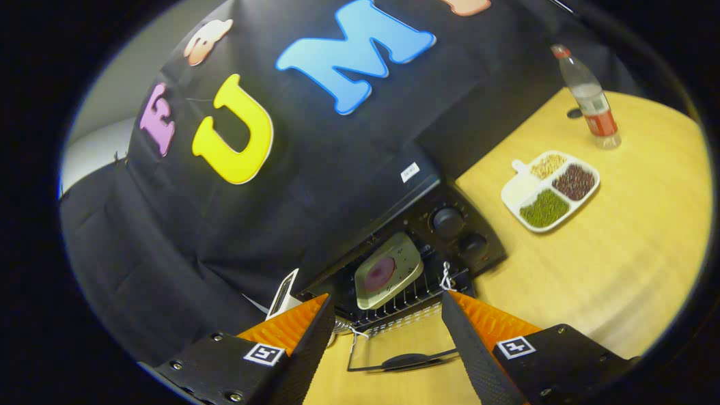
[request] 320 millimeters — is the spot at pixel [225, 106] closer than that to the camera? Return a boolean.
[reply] False
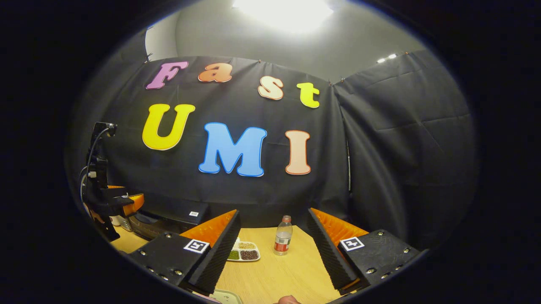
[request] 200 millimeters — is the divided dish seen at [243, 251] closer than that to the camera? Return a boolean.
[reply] False
